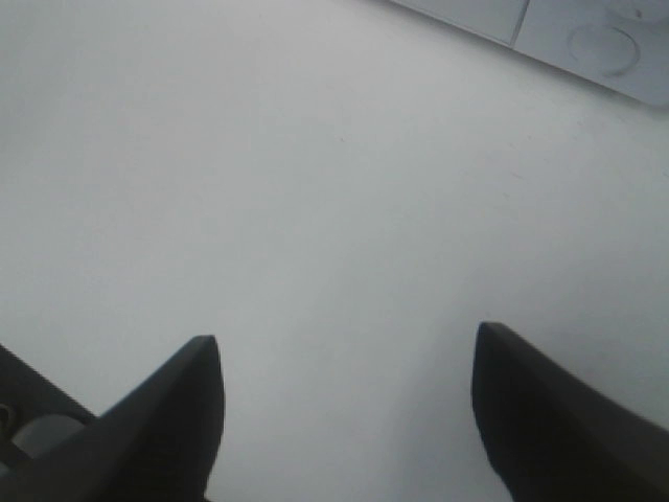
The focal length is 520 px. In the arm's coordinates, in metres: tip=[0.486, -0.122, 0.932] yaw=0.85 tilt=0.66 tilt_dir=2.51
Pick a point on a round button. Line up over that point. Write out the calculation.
Round button: at (602, 49)
Going straight down, the gripper lands at: (350, 382)
Error right in the picture ~ 0.131 m
Error up in the picture ~ 0.160 m
Picture right, in the arm's axes = (cos(yaw), sin(yaw)) = (cos(0.85), sin(0.85)) = (0.660, 0.751)
Picture up, in the arm's axes = (-sin(yaw), cos(yaw)) = (-0.751, 0.660)
Move = error right * picture right + error up * picture up = 0.131 * (0.660, 0.751) + 0.160 * (-0.751, 0.660) = (-0.034, 0.204) m
Goal = tip + move = (0.486, -0.122) + (-0.034, 0.204) = (0.452, 0.082) m
Distance to move = sqrt((-0.034)**2 + 0.204**2) = 0.207 m
Lined up already (within 0.02 m)? 0.207 >= 0.02, so no
